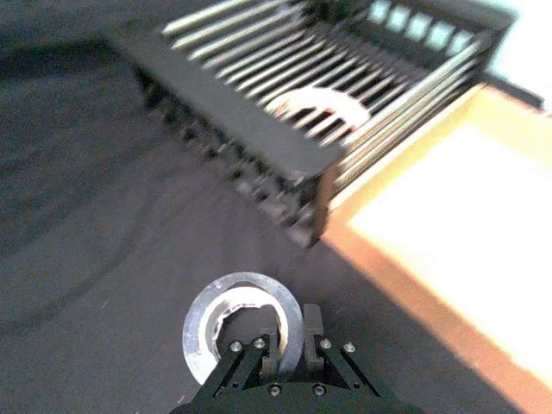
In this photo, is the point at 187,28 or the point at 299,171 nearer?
the point at 299,171

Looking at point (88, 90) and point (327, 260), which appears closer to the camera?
point (327, 260)

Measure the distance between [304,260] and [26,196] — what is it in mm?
233

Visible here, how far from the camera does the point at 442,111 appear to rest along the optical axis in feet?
0.897

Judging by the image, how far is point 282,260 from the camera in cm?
24.1

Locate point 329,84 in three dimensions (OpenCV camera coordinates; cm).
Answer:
(5.4, -13.6, 36.1)

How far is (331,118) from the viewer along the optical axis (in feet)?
1.030

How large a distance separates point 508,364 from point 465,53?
0.217 meters

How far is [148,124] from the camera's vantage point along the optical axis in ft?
1.075

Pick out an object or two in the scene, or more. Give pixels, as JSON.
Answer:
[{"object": "pale ring", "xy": [315, 107]}]

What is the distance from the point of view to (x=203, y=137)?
290mm

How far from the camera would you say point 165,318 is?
0.711 feet

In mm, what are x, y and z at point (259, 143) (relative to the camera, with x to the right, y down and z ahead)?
(-10, -37, 186)

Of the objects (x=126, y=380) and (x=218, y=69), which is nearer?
(x=126, y=380)

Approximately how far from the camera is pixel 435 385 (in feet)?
0.634

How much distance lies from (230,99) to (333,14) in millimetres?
259

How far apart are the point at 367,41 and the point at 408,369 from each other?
331 millimetres

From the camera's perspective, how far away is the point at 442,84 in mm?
258
